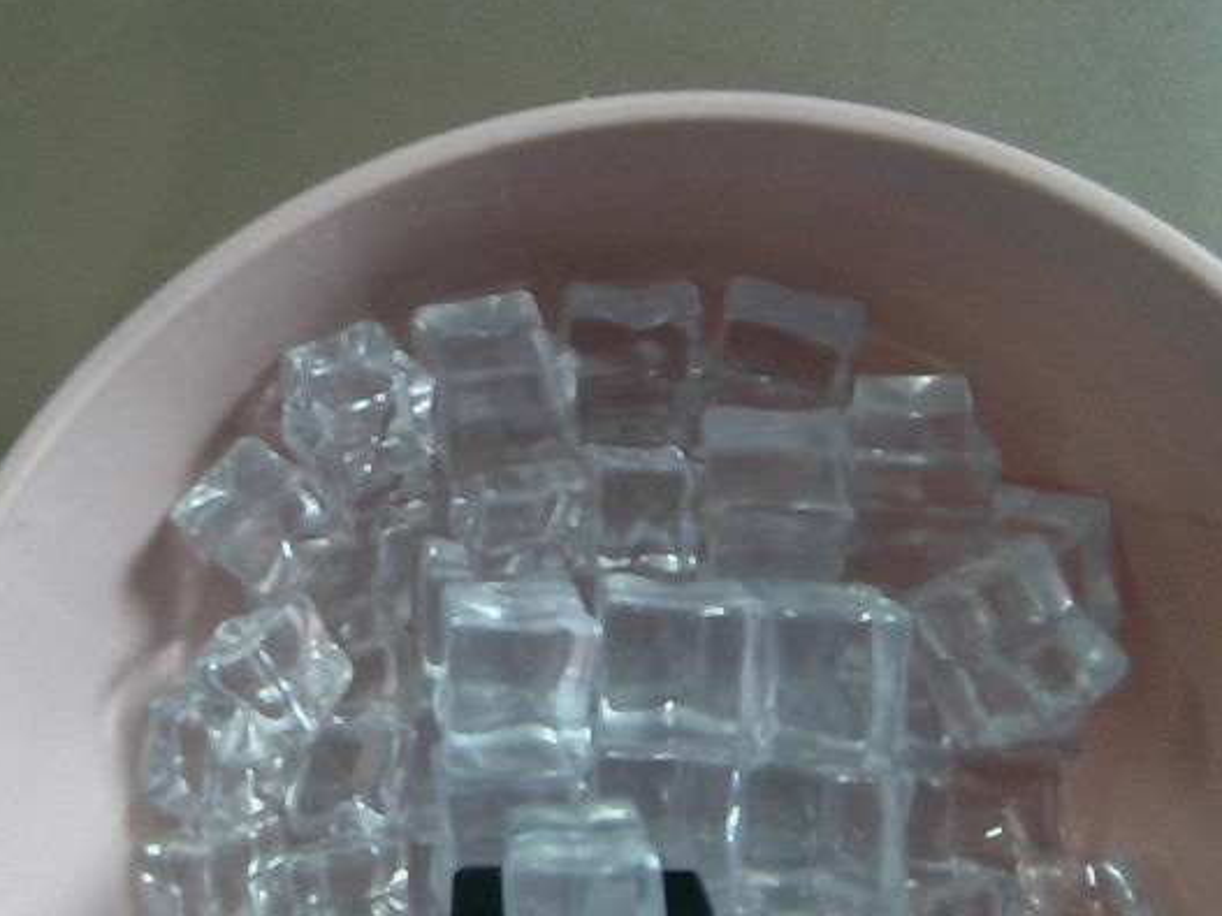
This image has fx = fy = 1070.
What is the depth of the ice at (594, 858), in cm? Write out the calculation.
Real span: about 2.0 cm
Edge pixels: (506, 858), (657, 858)
Span in pixels = 657 - 506 = 151 px
Distance = focal length * real span / span in pixels = 1070 * 2.0 / 151 = 14.2 cm
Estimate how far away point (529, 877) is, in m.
0.136
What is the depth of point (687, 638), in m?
0.165
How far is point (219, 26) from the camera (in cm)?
22.7
